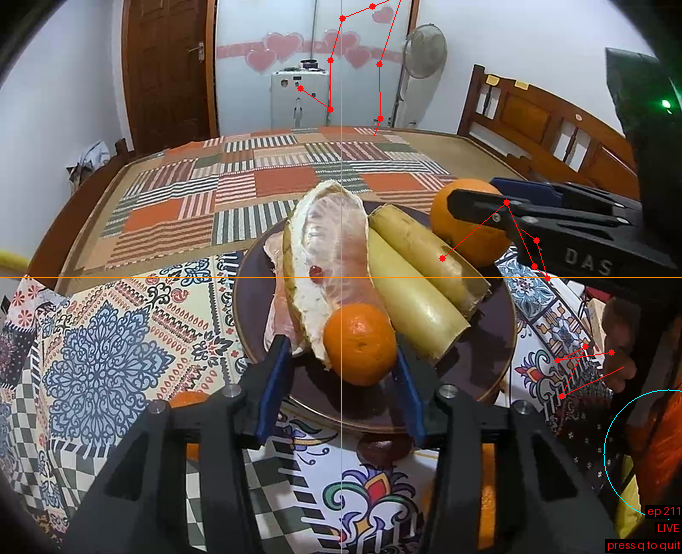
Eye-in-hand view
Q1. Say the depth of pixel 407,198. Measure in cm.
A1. 67.5 cm.

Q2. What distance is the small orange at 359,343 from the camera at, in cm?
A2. 9.3 cm.

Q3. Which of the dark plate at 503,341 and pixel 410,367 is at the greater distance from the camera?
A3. The dark plate at 503,341.

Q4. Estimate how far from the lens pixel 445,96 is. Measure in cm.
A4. 142.0 cm.

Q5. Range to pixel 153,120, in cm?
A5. 163.8 cm.

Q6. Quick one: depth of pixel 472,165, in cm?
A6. 99.1 cm.

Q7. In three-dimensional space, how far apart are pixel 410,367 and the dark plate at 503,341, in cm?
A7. 9.8 cm.

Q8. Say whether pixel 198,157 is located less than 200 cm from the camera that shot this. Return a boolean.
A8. True

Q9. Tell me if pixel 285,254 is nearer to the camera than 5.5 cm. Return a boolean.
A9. False

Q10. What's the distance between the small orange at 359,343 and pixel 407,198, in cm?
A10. 64.8 cm.

